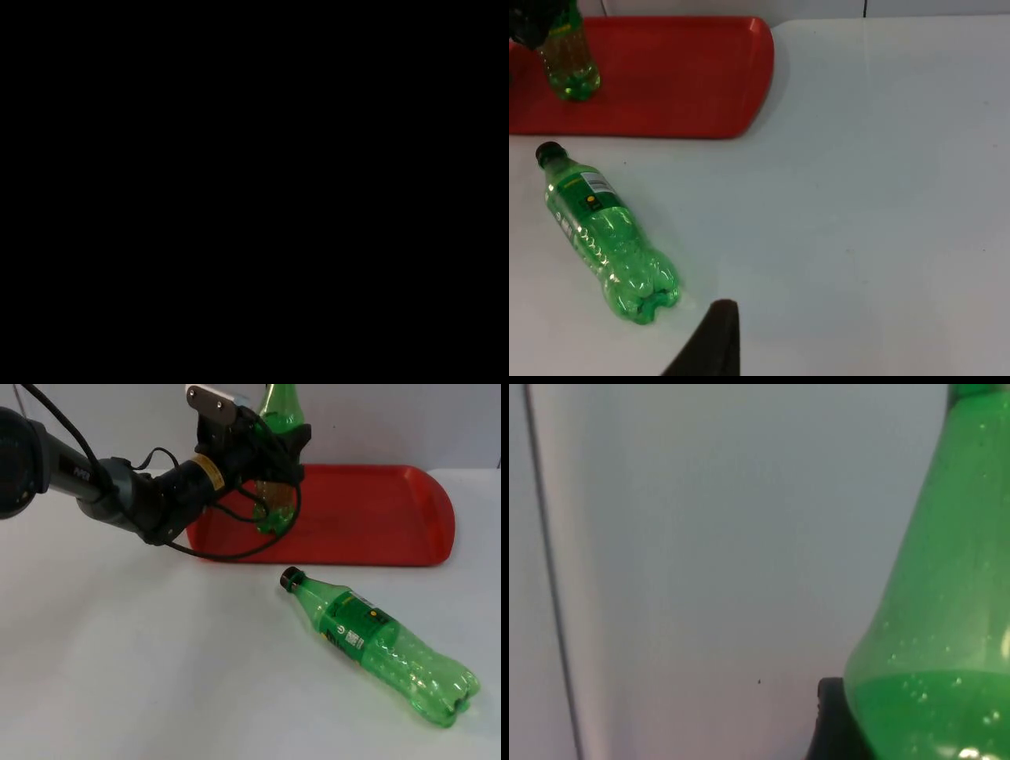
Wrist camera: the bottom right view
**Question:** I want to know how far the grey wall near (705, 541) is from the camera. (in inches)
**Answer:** Around 9.5in

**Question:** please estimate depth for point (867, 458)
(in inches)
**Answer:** Around 12.3in

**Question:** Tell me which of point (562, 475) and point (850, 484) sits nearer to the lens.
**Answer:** Point (562, 475)

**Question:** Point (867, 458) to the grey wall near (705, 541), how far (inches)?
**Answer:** Around 5.3in

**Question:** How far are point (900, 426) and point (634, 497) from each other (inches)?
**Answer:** Around 7.6in

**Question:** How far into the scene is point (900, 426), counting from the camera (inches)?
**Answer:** Around 12.5in

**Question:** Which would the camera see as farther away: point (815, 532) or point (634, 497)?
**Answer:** Point (815, 532)

